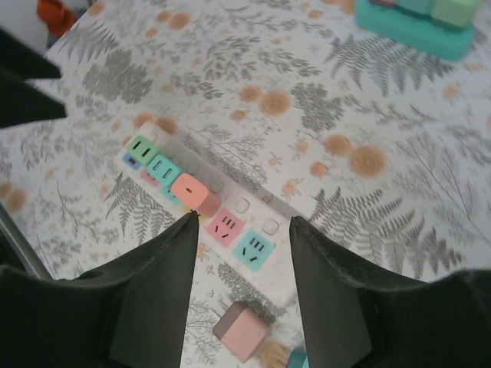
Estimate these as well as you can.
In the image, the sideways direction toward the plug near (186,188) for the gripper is left.
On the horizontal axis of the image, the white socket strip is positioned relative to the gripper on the right.
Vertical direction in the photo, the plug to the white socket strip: down.
